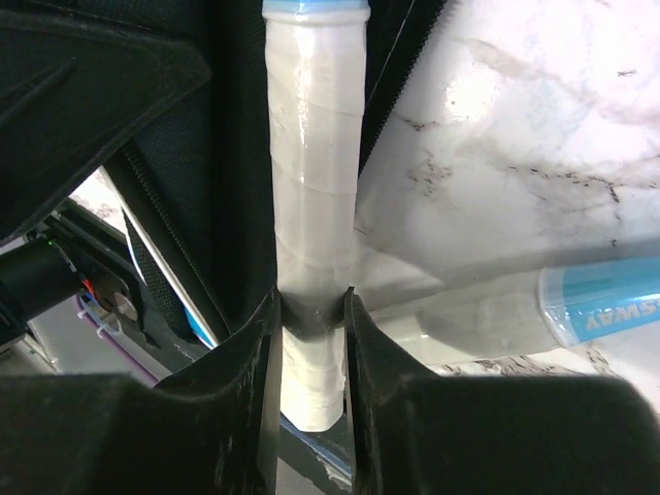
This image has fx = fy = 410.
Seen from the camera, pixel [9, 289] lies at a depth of 333 millimetres.
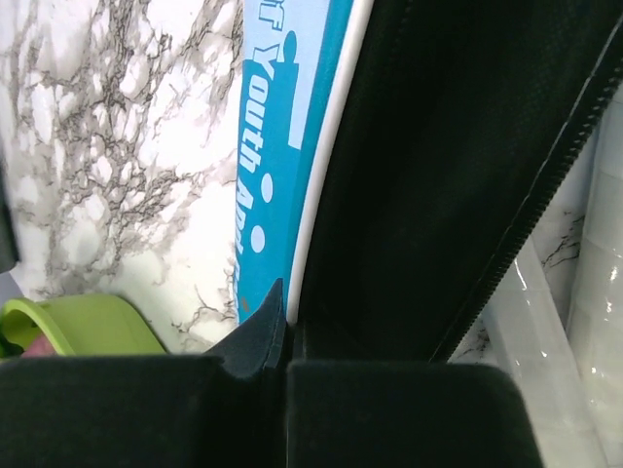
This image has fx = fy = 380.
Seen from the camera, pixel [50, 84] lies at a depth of 336 millimetres.
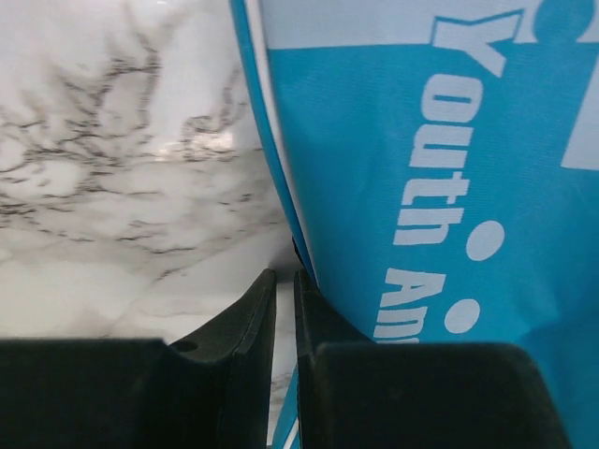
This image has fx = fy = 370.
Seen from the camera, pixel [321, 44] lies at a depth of 101 millimetres.
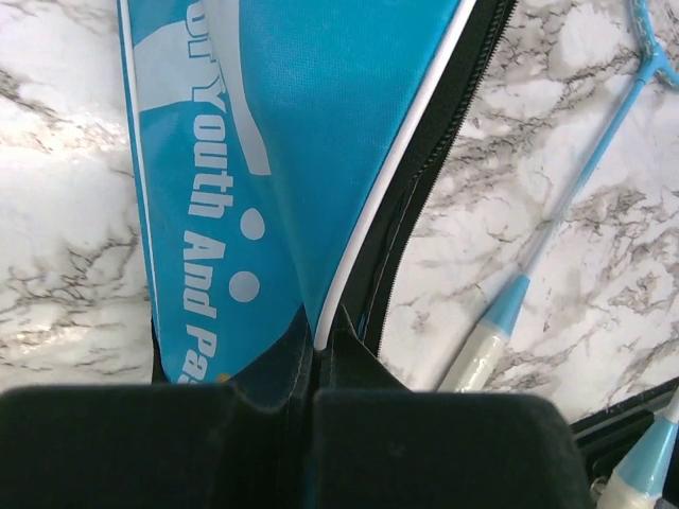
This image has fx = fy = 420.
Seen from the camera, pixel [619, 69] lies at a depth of 325 millimetres.
